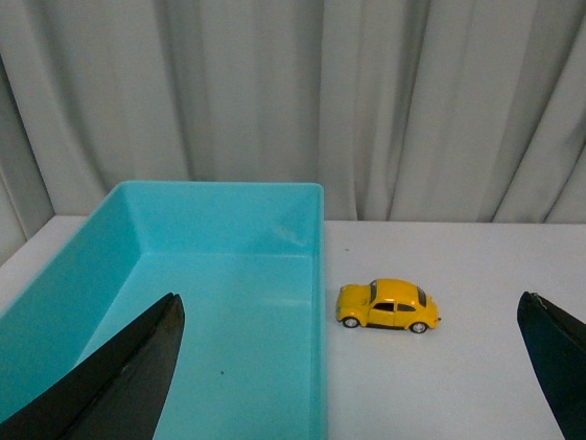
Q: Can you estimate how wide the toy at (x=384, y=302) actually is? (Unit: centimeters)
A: Roughly 4.5 centimeters.
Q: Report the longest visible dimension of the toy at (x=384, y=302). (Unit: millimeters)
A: It's 96 millimeters long.
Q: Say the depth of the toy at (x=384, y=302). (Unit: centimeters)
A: I'd say 39.6 centimeters.
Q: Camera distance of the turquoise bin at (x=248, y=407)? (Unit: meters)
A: Estimated at 0.338 meters.
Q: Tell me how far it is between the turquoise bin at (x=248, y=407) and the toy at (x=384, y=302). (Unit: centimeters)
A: Somewhere around 15.3 centimeters.
